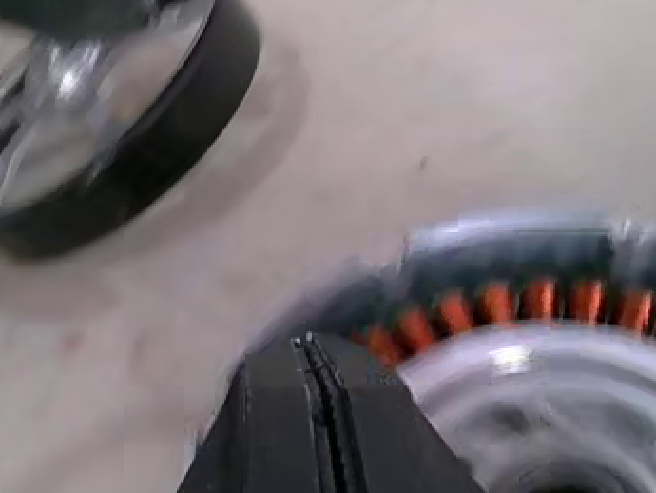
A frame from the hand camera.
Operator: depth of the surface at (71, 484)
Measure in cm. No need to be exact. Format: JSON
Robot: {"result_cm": 12}
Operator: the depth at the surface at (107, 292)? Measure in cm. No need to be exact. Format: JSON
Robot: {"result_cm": 15}
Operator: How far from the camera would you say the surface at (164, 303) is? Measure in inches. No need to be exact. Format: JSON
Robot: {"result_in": 6}
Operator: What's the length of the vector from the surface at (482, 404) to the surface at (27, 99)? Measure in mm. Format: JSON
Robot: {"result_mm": 115}
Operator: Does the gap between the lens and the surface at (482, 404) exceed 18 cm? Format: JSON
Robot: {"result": false}
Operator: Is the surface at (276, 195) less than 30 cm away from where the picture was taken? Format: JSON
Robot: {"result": true}
